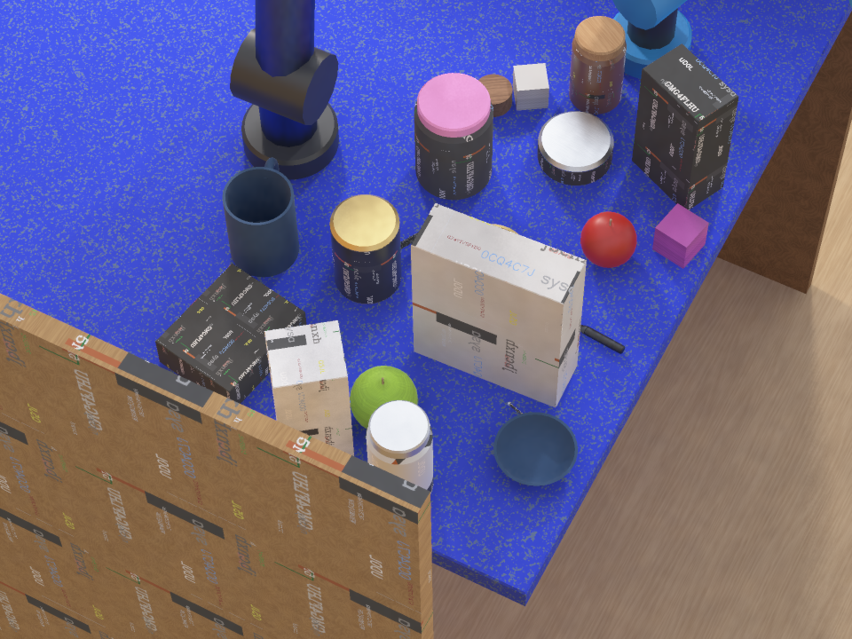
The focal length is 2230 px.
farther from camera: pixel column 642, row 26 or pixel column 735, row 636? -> pixel column 735, row 636
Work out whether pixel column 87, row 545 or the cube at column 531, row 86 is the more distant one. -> cube at column 531, row 86
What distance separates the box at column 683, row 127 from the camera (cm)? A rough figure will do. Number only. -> 238
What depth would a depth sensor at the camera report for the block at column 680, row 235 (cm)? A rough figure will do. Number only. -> 242
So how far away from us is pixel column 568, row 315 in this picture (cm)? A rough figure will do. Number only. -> 223
